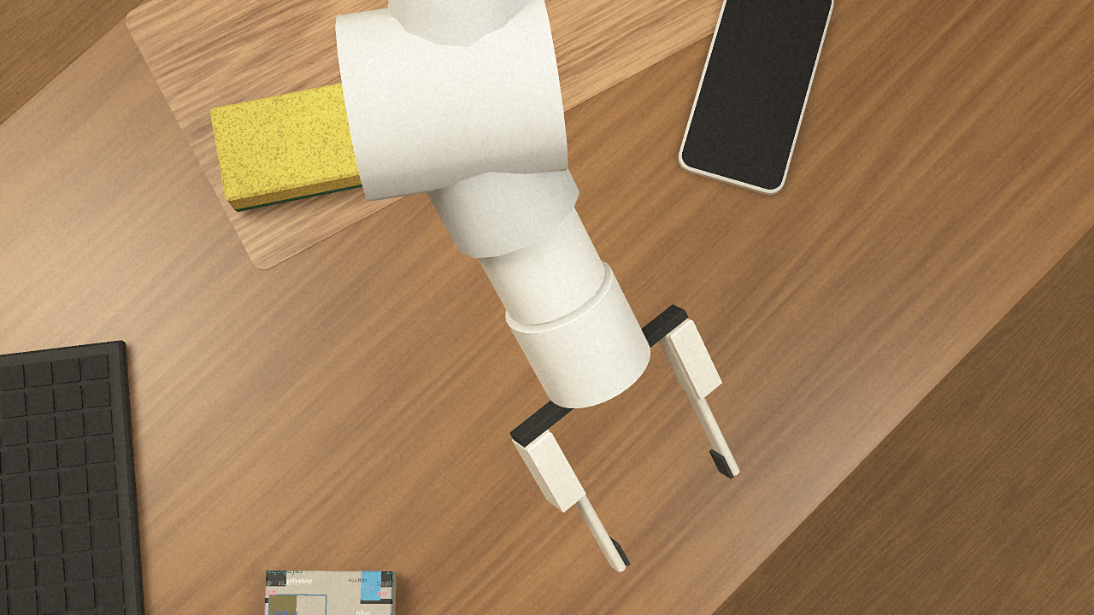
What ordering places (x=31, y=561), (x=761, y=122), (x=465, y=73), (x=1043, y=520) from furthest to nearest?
(x=1043, y=520) > (x=761, y=122) > (x=31, y=561) > (x=465, y=73)

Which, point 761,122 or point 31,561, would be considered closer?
point 31,561

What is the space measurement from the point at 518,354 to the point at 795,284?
200 millimetres

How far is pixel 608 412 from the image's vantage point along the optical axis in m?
0.997

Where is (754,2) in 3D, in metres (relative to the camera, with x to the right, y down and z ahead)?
(0.150, -0.221, 1.045)

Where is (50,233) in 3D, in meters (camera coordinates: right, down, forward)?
(-0.349, -0.052, 1.019)

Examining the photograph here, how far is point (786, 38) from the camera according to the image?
1.040 meters

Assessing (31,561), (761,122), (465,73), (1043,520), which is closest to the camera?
(465,73)

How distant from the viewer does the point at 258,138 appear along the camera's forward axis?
3.275 feet

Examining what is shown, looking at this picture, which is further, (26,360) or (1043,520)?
(1043,520)

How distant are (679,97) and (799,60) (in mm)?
89

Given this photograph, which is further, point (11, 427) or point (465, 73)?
point (11, 427)

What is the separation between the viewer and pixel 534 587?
97.4 cm

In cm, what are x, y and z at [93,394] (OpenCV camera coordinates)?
(-30.7, 5.9, 98.0)

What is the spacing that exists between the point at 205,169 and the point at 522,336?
0.406 meters

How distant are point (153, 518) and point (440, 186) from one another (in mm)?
441

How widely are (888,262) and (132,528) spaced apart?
55.0cm

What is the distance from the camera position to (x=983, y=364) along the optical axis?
1668mm

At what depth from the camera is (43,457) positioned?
0.972m

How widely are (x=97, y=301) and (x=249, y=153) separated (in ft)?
0.491

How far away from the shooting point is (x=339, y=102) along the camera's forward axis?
39.51 inches

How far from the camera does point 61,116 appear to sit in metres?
1.035

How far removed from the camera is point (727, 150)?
102.4cm
